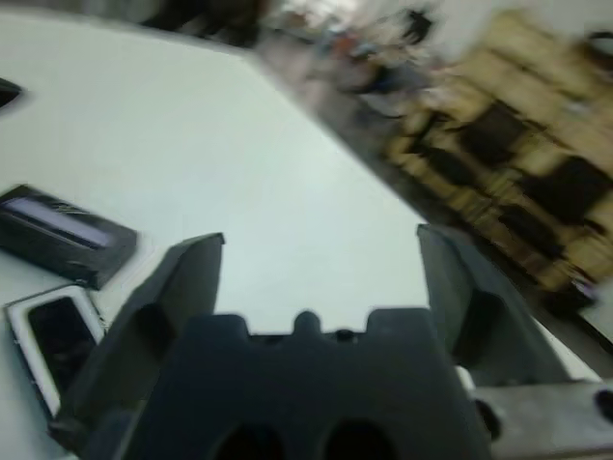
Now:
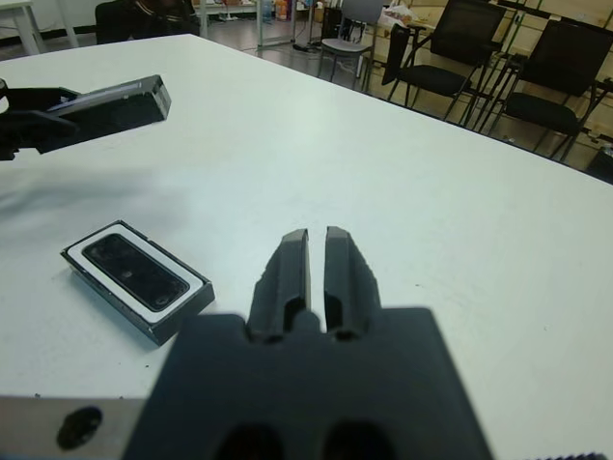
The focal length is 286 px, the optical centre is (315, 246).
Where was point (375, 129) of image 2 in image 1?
[375, 225]
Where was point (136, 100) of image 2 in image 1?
moved
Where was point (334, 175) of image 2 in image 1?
[320, 271]
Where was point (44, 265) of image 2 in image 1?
out of view
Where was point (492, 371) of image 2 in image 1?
out of view
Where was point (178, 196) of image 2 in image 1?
[155, 254]
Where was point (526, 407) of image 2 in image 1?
out of view
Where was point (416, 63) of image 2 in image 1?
[436, 145]
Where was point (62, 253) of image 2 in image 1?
[2, 309]
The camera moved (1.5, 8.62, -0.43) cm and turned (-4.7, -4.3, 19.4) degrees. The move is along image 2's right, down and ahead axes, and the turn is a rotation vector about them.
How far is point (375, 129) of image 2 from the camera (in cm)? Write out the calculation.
Same point in image 1: (375, 225)
Lens distortion: small
Without the rotation = (375, 225) rotated by (4.7, 4.3, -19.4) degrees = (384, 178)
Shift in y = 178 - 129 = 49 px
Pixels from centre = 178 - 246 = -68 px
Depth = (focal length * move down - pixels from centre * move ahead) / shift = (286 * 8.62 - (-68) * (-0.43)) / 49 = (2465.32 - 29.24) / 49 = 2436.08 / 49 = 49.7 cm
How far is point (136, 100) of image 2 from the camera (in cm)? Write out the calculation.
Same point in image 1: it moved, so can't triangulate
Estimated depth: about 25.0 cm
